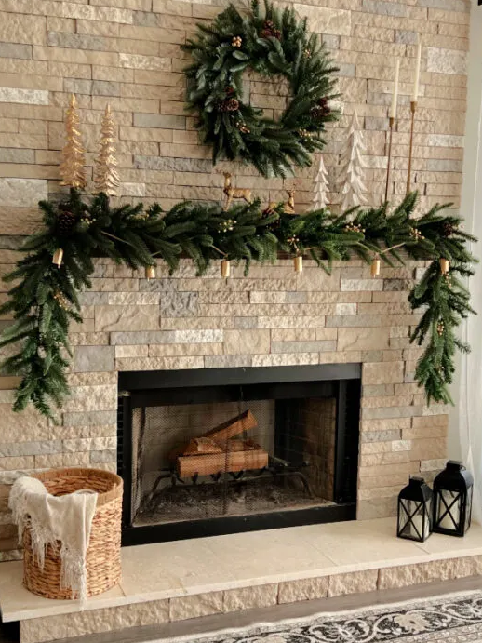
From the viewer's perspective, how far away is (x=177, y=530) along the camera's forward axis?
2.94m

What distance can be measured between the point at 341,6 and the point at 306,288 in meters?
1.06

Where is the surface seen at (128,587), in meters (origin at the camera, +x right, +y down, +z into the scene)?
(-0.37, 0.87, 2.53)

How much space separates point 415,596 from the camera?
2.81 metres

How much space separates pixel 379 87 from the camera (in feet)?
9.87

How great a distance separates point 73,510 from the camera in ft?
7.85

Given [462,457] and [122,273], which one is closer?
[122,273]

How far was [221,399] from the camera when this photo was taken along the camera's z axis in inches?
118

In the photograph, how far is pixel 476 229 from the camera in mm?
3180

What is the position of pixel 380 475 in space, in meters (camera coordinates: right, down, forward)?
(0.57, 0.64, 3.20)

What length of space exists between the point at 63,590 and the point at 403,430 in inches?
59.1

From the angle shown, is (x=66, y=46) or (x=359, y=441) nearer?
(x=66, y=46)

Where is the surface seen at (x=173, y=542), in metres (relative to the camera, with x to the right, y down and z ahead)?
(-0.25, 0.83, 2.91)

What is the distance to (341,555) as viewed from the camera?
2850 mm

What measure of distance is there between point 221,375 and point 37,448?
2.34 feet

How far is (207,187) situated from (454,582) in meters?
1.74

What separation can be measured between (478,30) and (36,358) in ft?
7.00

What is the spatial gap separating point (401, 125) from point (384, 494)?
4.91 ft

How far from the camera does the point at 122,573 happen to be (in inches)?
103

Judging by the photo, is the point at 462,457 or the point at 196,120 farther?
the point at 462,457

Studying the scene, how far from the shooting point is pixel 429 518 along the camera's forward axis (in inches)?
120
